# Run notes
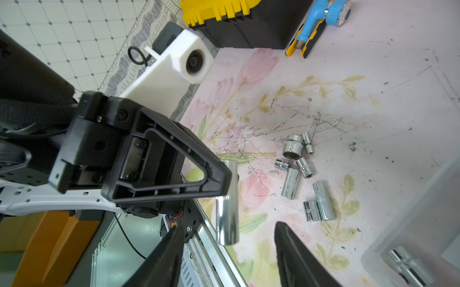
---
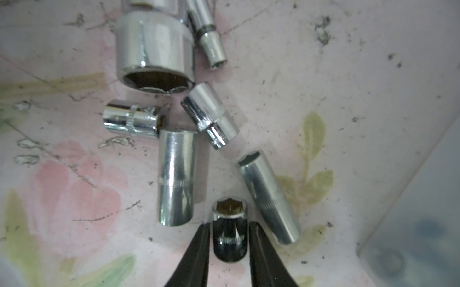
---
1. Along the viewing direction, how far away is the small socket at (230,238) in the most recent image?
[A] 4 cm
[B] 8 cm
B
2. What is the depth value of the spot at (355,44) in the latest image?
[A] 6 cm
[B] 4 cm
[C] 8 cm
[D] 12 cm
C
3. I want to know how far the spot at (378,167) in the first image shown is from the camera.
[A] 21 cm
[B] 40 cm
A
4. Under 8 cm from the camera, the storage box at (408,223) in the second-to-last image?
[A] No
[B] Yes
A
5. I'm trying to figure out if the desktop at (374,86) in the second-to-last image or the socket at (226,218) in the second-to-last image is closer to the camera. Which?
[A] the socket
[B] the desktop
A
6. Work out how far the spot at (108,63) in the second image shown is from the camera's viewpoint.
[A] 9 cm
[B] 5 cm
A
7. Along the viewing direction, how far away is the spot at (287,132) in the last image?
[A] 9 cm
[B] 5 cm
A
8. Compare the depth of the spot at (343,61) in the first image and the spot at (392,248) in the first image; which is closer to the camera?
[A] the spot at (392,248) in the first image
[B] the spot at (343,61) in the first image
A
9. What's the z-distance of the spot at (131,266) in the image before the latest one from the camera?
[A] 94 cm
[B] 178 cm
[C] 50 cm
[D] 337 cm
C
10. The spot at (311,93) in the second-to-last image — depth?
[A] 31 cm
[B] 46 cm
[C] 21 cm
A
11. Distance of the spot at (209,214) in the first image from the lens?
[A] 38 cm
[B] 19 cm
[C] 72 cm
A
